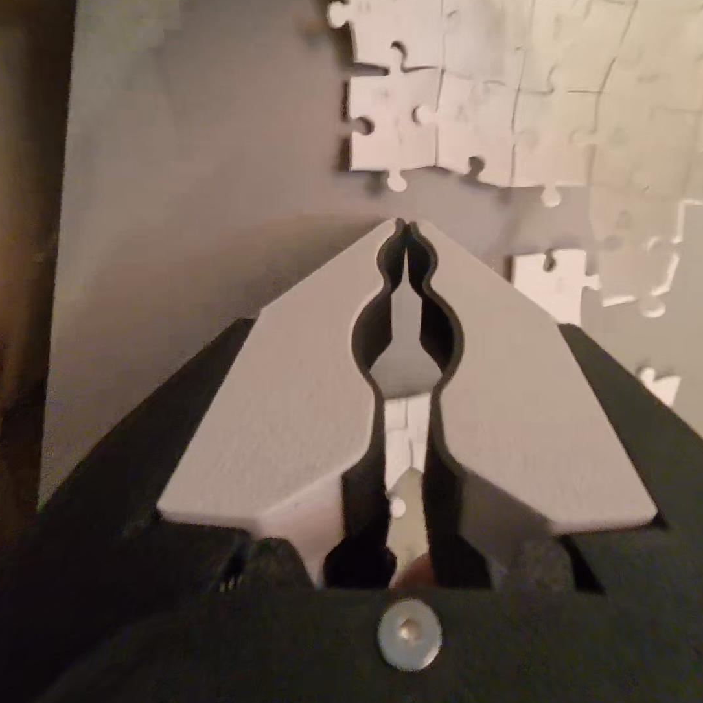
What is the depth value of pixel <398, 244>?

12.0 cm.

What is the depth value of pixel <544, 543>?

6.3 cm.

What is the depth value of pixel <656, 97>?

12.0 cm.

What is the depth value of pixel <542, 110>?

14.2 cm.

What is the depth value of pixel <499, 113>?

14.3 cm.

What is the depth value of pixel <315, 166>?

13.9 cm.

